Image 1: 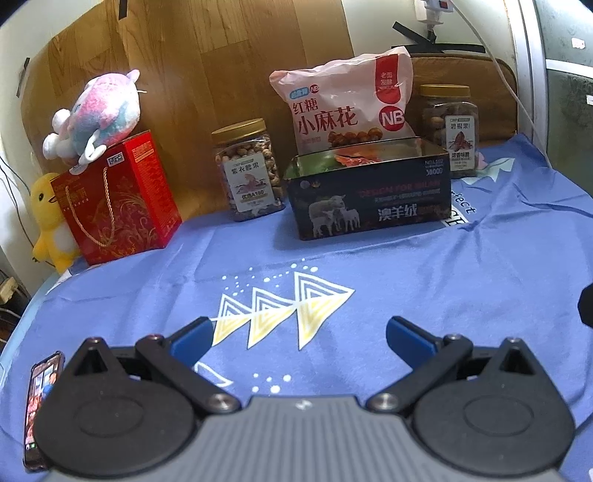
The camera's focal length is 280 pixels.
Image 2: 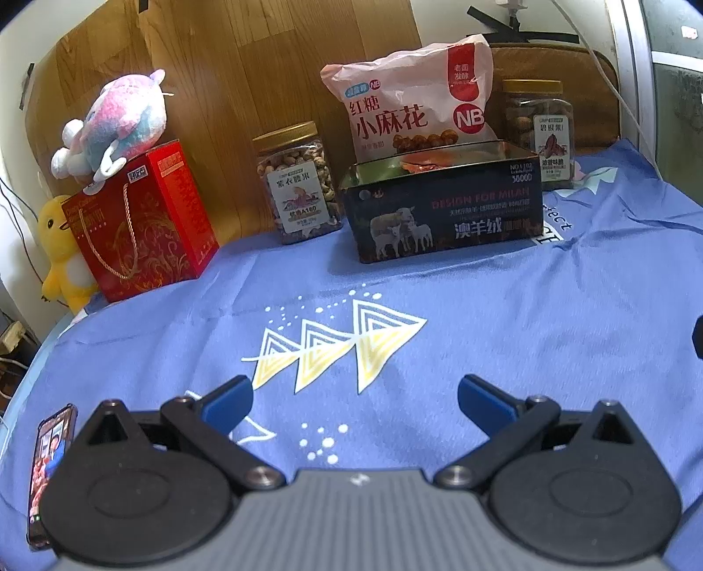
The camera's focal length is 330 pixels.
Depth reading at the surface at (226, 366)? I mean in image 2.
About 23.8 centimetres.

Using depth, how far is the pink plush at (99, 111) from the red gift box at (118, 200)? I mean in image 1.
My estimate is 14.8 centimetres.

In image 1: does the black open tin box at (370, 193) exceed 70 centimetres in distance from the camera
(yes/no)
No.

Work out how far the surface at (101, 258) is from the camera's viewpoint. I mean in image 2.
Depth: 35.7 centimetres.

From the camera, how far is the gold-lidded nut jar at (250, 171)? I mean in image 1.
39.2 centimetres.

